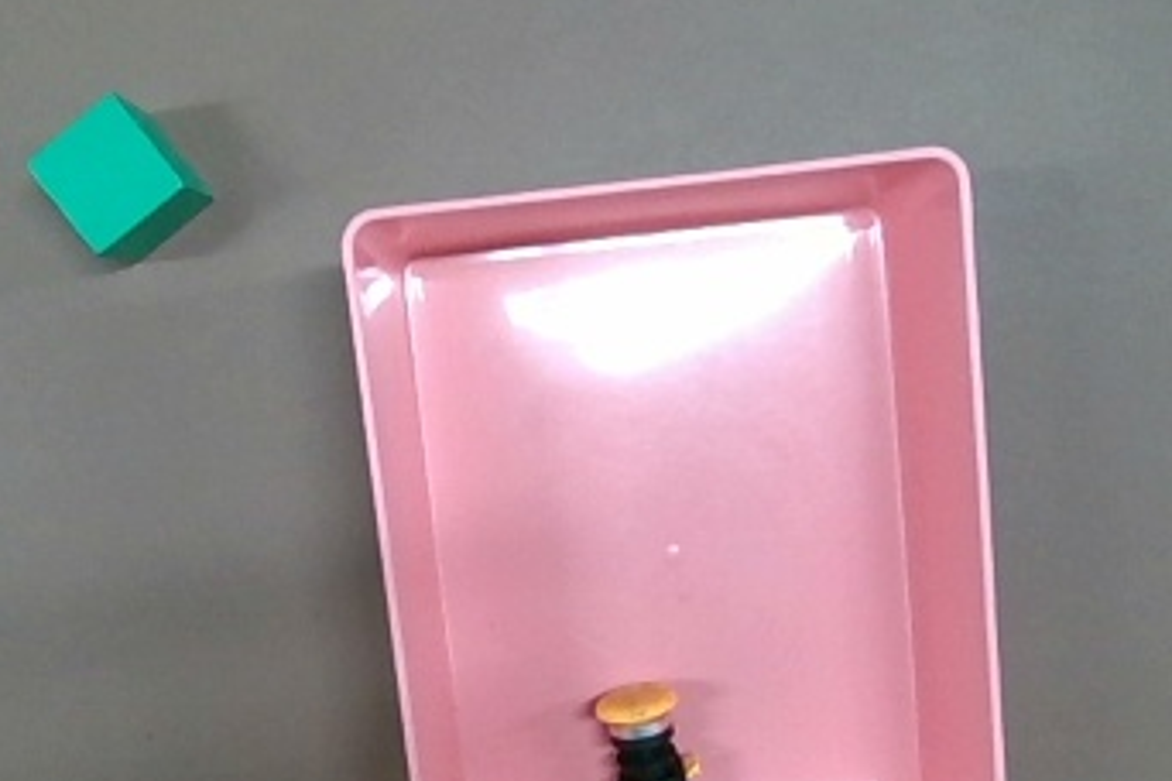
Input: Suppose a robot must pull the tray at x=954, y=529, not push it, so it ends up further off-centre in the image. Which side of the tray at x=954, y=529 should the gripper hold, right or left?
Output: right
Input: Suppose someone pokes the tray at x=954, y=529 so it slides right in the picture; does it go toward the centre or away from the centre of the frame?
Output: away from the centre
